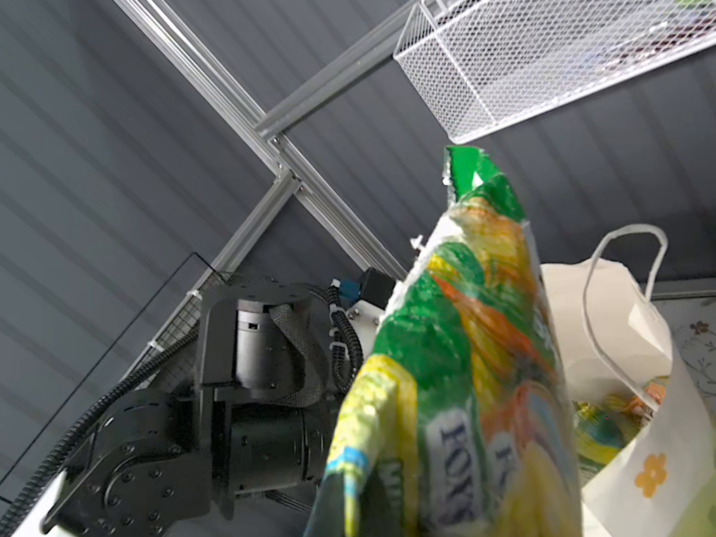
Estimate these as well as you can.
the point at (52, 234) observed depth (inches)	25.3
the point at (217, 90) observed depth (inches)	30.7
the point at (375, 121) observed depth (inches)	27.4
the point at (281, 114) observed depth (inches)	29.6
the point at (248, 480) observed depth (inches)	12.0
